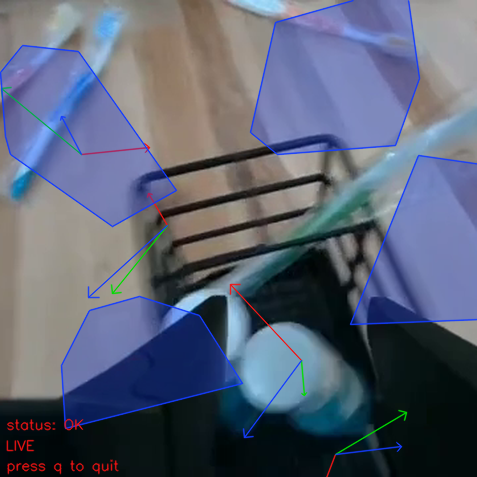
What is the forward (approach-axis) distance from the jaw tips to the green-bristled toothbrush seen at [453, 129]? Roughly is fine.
Approx. 0.01 metres.
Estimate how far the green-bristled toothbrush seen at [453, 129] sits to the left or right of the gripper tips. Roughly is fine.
Right by 0.04 metres.
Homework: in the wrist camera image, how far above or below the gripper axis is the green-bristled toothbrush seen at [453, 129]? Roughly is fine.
Up by 0.04 metres.
